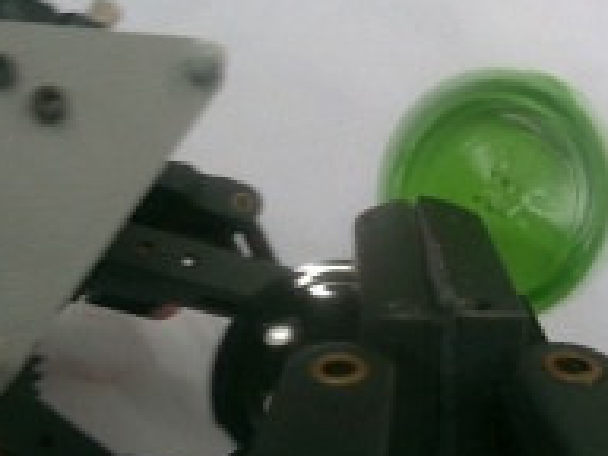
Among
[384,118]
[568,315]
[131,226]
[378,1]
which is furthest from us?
[378,1]

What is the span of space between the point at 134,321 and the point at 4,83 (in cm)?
17.2

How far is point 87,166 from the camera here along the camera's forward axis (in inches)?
3.36

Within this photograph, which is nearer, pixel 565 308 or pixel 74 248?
pixel 74 248

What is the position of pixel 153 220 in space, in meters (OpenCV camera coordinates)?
(-0.033, -0.002, 0.158)

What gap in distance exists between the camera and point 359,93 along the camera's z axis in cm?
28.8

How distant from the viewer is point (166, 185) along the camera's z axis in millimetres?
153

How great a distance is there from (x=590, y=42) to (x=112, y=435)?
0.236 m

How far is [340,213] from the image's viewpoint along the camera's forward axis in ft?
0.837

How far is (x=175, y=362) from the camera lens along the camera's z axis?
0.233 meters

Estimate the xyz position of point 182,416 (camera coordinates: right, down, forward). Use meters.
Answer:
(-0.038, 0.060, 0.222)

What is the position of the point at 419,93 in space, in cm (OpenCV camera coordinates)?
(4.8, -5.6, 28.1)

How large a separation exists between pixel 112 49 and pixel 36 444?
0.076 metres

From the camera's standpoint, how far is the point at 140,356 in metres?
0.237

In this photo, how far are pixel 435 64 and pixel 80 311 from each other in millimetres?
172

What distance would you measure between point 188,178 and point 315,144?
0.412ft

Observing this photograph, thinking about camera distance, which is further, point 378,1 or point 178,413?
point 378,1

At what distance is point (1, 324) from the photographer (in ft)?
0.260

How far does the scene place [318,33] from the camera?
314 mm

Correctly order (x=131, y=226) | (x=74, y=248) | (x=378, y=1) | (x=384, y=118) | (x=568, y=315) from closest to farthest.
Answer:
(x=74, y=248) < (x=131, y=226) < (x=568, y=315) < (x=384, y=118) < (x=378, y=1)

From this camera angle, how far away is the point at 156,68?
89 millimetres

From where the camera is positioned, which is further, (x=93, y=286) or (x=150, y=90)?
(x=93, y=286)

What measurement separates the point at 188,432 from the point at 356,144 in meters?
0.125
